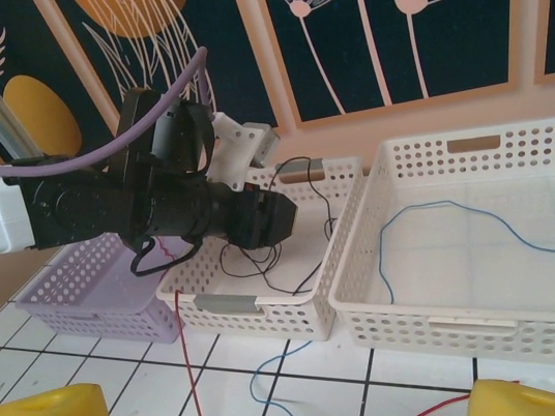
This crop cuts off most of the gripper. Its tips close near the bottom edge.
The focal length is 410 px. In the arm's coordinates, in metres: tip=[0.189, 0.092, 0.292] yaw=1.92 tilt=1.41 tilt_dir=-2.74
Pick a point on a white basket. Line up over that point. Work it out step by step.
White basket: at (478, 294)
Where the gripper would land: below the image
Error right in the image ≈ 0.138 m
Error up in the image ≈ 0.277 m
Image right, in the arm's axes = (cos(yaw), sin(yaw)) = (cos(1.92), sin(1.92)) = (-0.342, 0.940)
Image up, in the arm's axes = (-sin(yaw), cos(yaw)) = (-0.940, -0.342)
Move = error right × image right + error up × image up = 0.138 × (-0.342, 0.940) + 0.277 × (-0.940, -0.342) = (-0.308, 0.035) m
New position = tip + move = (0.189, 0.092) + (-0.308, 0.035) = (-0.119, 0.127) m
Length of the move = √((-0.308)² + 0.035²) = 0.310 m
Lined up already (within 0.02 m)? 0.310 ≥ 0.02, so no
